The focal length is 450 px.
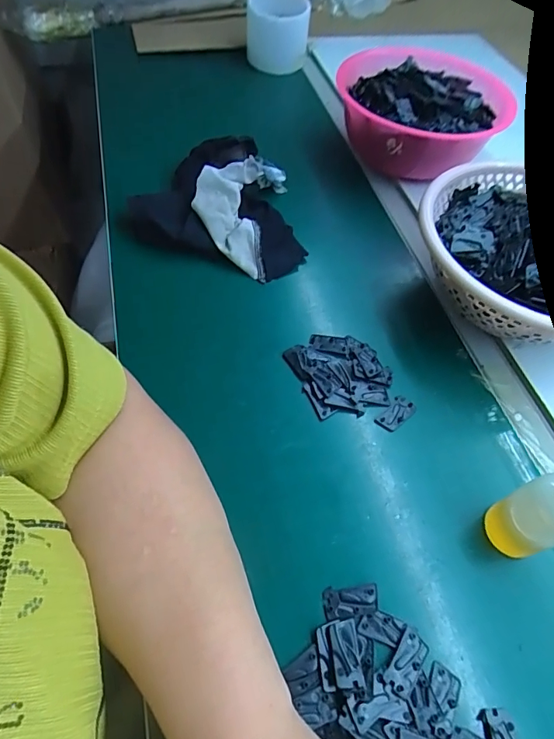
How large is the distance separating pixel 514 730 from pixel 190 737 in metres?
0.184

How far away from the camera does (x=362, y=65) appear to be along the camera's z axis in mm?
498

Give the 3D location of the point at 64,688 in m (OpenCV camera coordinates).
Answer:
(-0.084, 0.126, 0.177)

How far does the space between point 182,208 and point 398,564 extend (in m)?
0.358

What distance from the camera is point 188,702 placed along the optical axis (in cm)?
20.2

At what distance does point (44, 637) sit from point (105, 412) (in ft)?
0.359

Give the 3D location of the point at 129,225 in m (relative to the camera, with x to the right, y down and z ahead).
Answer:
(-0.146, -0.142, 0.440)

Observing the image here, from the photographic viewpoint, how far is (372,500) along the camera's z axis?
0.320 meters

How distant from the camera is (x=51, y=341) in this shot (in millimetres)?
218

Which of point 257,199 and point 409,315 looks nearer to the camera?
point 409,315

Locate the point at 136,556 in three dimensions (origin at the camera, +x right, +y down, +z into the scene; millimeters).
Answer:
(-71, 94, 225)

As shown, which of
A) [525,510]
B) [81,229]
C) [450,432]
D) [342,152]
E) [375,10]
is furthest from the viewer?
[81,229]

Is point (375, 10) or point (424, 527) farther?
point (375, 10)

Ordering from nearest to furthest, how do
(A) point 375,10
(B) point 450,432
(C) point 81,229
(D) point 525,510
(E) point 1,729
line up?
(E) point 1,729 < (D) point 525,510 < (B) point 450,432 < (A) point 375,10 < (C) point 81,229

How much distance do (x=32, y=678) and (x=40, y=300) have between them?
0.524 ft

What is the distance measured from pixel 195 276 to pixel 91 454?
0.228m

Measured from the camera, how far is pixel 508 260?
0.349 m

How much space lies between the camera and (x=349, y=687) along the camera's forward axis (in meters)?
0.252

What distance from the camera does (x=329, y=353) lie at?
38.5 cm

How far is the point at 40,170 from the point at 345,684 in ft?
2.992

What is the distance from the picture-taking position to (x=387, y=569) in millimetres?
295

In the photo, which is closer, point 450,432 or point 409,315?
point 450,432

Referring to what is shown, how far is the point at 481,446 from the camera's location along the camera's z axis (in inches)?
13.82
